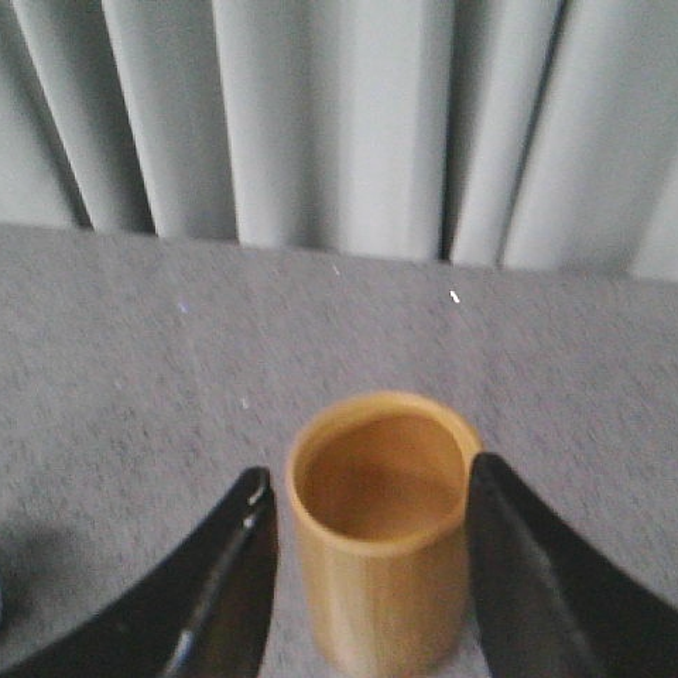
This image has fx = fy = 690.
Question: Please estimate how far the bamboo cylinder at (377, 472) lies ahead of the gripper tips along its pointing axis. Give it in inches. No need to be exact.
Answer: 7 inches

Question: is it lined up with the bamboo cylinder at (377, 472) within 2 inches or not
Answer: no

